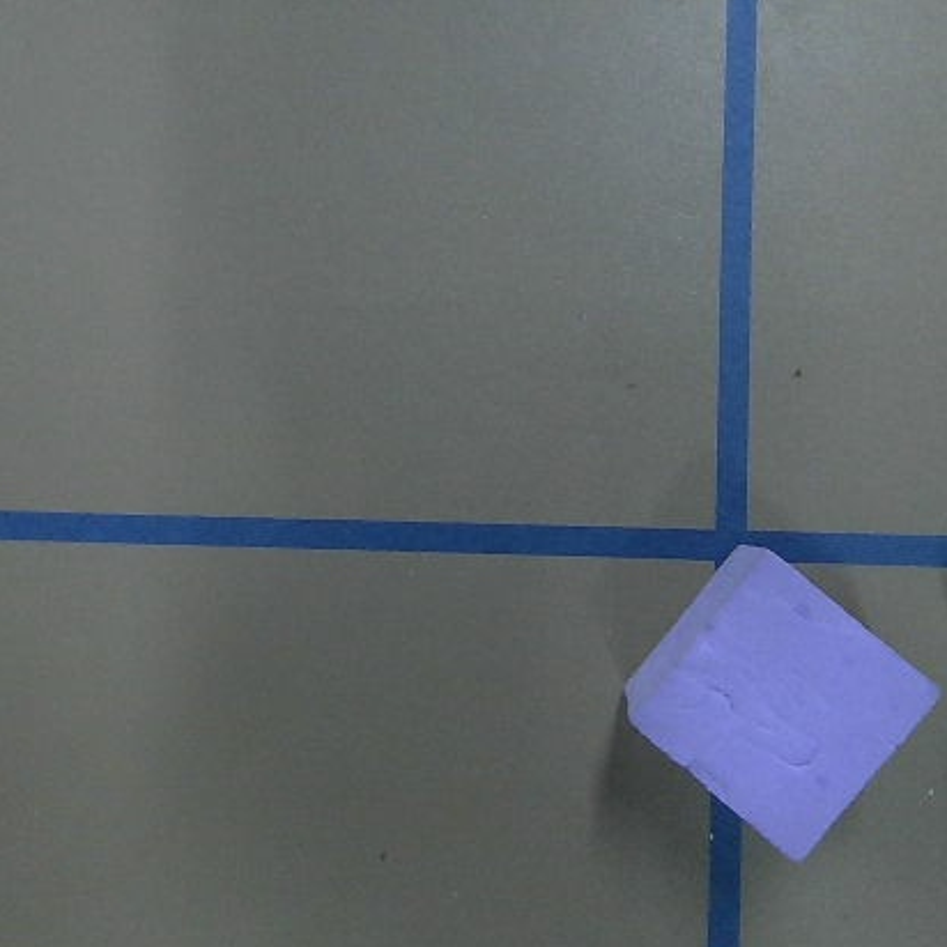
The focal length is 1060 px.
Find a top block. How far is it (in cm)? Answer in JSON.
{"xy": [766, 693], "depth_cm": 28.6}
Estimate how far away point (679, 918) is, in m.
0.339
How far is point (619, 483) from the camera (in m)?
0.351
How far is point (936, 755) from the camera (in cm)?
33.7
